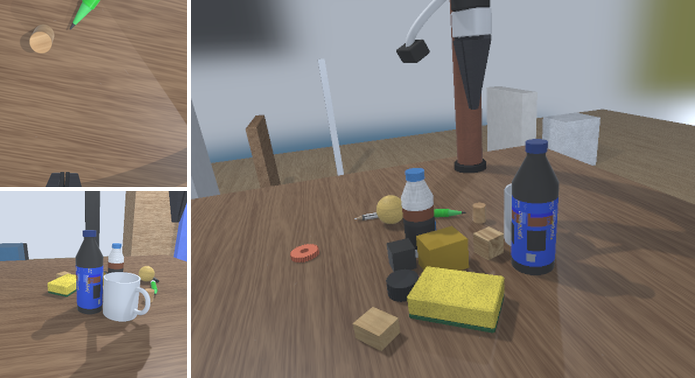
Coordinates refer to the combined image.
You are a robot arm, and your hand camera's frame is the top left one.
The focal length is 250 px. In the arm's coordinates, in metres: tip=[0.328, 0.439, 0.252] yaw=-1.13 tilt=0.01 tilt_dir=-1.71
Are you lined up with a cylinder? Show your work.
Cylinder: at (41, 39)
Where the gripper would land: (72, 49)
Error right in the picture ≈ -0.034 m
Error up in the picture ≈ 0.024 m
Picture right, in the arm's axes = (cos(yaw), sin(yaw)) = (cos(-1.13), sin(-1.13)) = (0.427, -0.904)
Picture up, in the arm's axes = (-sin(yaw), cos(yaw)) = (0.904, 0.427)
Move = error right × picture right + error up × picture up = -0.034 × (0.427, -0.904) + 0.024 × (0.904, 0.427) = (0.007, 0.041) m
New position = tip + move = (0.328, 0.439) + (0.007, 0.041) = (0.335, 0.480) m
Distance to move = √(0.007² + 0.041²) = 0.042 m
Lined up (within 0.02 m)? 0.042 ≥ 0.02, so no
